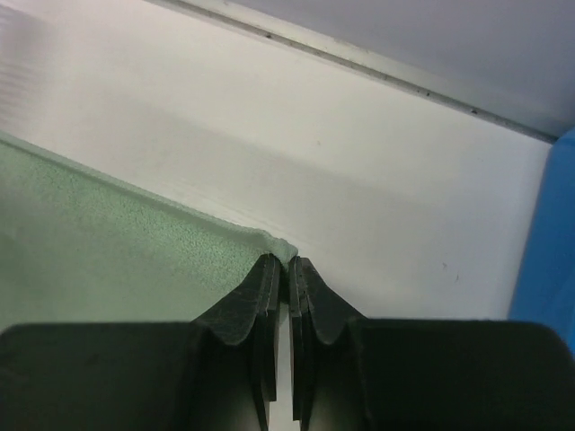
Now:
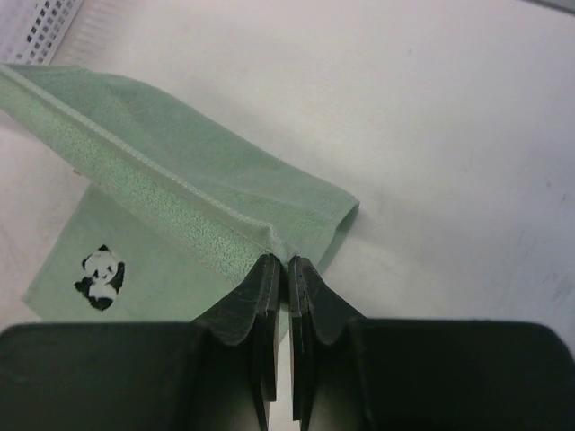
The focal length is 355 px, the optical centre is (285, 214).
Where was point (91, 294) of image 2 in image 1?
out of view
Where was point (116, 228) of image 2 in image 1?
hidden
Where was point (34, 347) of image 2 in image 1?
on the gripper
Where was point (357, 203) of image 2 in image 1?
hidden
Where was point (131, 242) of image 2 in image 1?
hidden
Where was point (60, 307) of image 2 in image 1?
out of view
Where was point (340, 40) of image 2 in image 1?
[247, 133]
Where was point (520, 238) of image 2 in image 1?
hidden
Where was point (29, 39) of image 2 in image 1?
out of view
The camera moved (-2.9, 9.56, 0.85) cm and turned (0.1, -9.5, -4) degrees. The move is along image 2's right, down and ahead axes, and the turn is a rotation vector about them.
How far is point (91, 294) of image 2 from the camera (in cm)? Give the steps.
Match in image 1: out of view, so can't triangulate
Depth ≈ 35.3 cm
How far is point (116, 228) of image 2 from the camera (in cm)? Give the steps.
Match in image 1: hidden, so can't triangulate
Depth ≈ 36.2 cm
